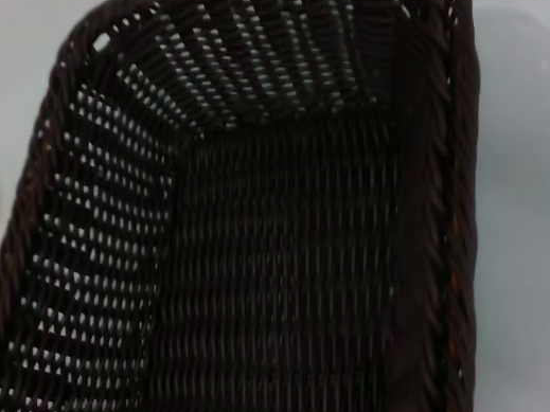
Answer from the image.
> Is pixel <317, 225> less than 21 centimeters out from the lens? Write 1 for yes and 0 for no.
0
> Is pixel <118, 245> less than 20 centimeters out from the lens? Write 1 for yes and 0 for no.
0
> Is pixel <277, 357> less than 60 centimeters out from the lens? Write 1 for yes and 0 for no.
1
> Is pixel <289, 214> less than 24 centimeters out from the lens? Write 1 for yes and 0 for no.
0
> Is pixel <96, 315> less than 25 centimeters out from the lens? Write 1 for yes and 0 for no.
0
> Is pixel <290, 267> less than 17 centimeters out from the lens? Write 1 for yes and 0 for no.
0
